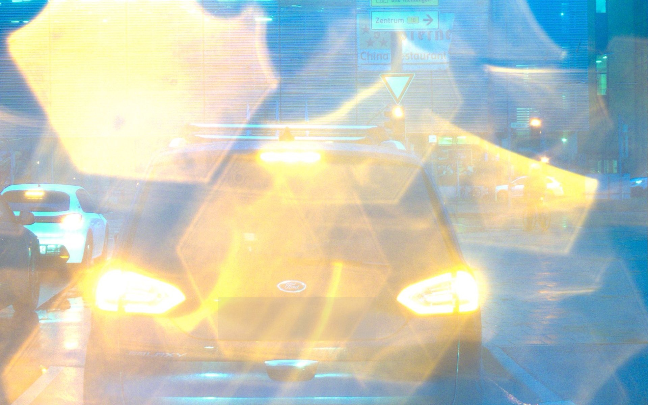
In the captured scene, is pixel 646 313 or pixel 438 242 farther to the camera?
pixel 646 313

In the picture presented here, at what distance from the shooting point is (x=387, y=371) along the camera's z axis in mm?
4679

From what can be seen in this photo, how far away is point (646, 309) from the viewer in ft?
41.2

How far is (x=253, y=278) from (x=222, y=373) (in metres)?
0.40

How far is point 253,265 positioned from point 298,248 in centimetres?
20

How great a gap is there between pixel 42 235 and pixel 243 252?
44.6 ft

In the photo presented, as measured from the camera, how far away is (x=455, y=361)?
4.76 metres

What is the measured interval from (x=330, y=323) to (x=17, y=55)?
22.6 m

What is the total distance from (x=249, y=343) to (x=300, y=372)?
0.79 feet

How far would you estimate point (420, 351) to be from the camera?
473cm

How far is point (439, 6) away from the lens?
88.7 feet

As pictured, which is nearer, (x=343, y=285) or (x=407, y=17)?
(x=343, y=285)

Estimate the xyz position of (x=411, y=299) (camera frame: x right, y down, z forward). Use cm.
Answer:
(37, 41, 473)

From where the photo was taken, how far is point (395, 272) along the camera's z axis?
474 centimetres

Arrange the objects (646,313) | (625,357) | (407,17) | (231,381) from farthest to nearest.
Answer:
(407,17) → (646,313) → (625,357) → (231,381)

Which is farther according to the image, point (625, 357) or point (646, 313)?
point (646, 313)

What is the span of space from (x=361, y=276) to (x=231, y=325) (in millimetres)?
568

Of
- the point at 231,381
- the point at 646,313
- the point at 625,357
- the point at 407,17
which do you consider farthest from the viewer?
the point at 407,17

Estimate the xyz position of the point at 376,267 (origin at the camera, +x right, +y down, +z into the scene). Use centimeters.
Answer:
(22, 28, 470)

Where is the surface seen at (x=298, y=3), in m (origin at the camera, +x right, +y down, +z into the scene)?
(-0.55, -4.53, 27.09)

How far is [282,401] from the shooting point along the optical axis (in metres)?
4.65

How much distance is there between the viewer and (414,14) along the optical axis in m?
27.1

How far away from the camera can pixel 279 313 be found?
4713mm
